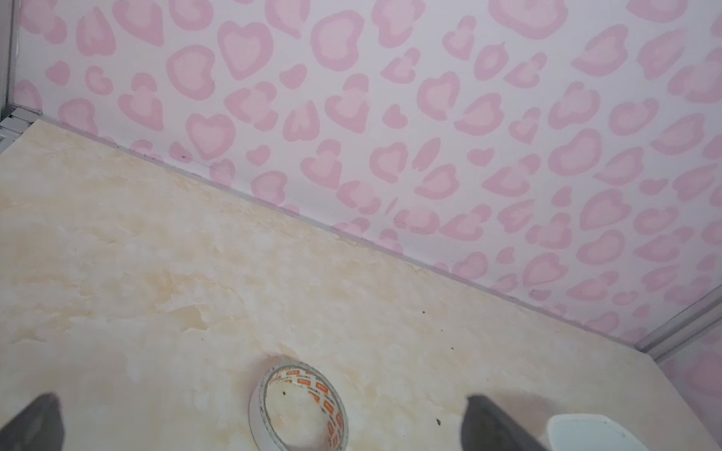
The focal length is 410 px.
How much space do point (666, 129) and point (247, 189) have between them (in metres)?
0.597

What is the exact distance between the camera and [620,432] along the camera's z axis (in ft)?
1.905

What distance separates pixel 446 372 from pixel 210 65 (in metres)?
0.480

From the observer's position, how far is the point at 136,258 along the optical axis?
1.377 ft

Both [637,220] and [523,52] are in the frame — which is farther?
[637,220]

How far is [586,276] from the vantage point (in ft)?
2.783

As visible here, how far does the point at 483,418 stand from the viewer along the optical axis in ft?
0.321

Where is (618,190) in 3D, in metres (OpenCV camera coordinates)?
(0.372, -0.057, 0.743)

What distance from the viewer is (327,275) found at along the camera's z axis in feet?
1.905

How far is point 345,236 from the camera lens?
66.9 cm

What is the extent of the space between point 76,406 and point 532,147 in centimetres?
64.4

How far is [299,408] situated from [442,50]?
17.19 inches

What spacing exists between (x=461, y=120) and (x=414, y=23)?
152 millimetres

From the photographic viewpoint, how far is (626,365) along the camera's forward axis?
858 mm

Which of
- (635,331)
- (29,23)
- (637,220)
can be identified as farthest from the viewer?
(635,331)

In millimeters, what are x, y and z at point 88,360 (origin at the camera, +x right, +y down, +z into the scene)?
(-235, 111, 326)

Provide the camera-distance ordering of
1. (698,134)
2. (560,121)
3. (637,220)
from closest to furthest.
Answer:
(560,121)
(698,134)
(637,220)

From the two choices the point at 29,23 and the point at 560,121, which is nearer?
the point at 29,23

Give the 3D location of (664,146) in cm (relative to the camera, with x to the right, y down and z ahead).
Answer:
(41.3, -11.2, 70.7)

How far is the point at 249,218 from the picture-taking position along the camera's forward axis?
57.4cm

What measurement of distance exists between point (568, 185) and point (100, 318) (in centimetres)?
67.5

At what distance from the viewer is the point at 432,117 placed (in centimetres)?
61.6
